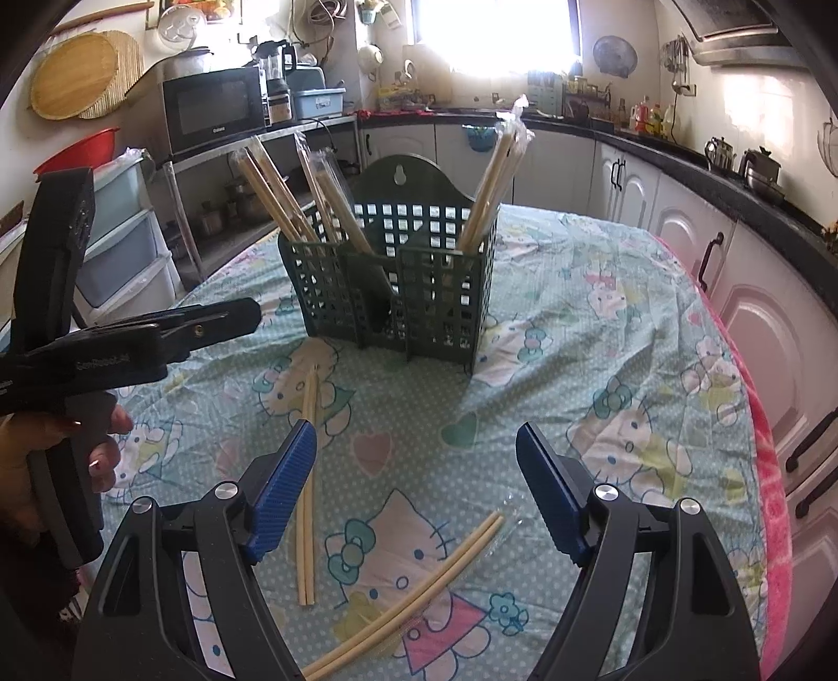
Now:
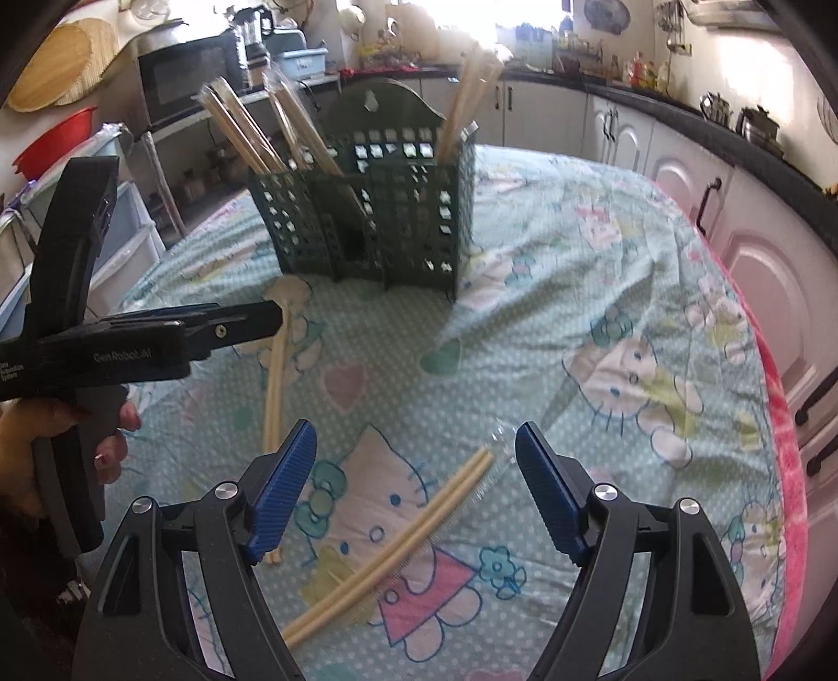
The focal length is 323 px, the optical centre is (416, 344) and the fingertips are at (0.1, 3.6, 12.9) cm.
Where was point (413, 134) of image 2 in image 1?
[439, 212]
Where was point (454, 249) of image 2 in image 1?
[474, 329]
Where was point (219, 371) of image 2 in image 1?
[250, 428]
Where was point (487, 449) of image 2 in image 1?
[499, 513]
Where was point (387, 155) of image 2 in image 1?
[413, 231]
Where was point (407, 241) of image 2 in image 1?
[431, 319]
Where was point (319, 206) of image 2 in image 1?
[349, 279]
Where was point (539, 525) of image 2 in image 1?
[540, 575]
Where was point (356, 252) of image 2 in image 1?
[381, 322]
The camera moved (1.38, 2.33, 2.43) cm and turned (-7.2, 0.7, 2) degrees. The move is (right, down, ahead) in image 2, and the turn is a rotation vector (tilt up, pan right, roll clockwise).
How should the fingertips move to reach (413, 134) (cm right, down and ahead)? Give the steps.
Match in image 1: (439, 212)
Lens distortion: too large to triangulate
Depth by eye ≈ 22.1 cm
Right of the camera ≈ -0.3 cm
Down from the camera ≈ -16.9 cm
Offset = (right, down, depth) - fingertips = (-0.3, -16.9, 22.1) - (0.1, 3.6, 12.9) = (-0.4, -20.5, 9.2) cm
Would the fingertips close on that exact spot? no
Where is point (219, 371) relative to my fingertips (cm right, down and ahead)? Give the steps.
Match in image 1: (250, 428)
Lens distortion: too large to triangulate
Depth by eye ≈ 21.4 cm
Right of the camera ≈ -15.2 cm
Down from the camera ≈ 2.1 cm
Offset = (right, down, depth) - fingertips = (-15.2, 2.1, 21.4) - (0.1, 3.6, 12.9) = (-15.3, -1.5, 8.5) cm
Would the fingertips close on that exact spot? no
